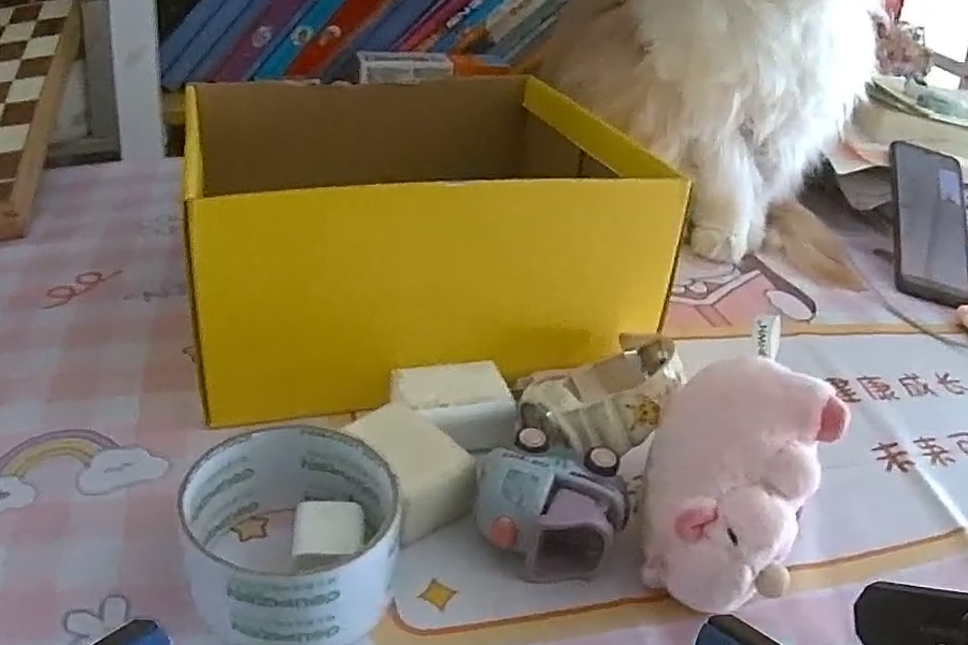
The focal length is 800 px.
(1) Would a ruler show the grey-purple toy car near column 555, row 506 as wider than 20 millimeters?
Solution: Yes
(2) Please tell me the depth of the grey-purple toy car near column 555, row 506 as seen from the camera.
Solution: Approx. 29.8 centimeters
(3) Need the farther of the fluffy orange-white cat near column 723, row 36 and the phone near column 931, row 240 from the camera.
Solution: The phone
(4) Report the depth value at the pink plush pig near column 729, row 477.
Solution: Approx. 28.7 centimeters
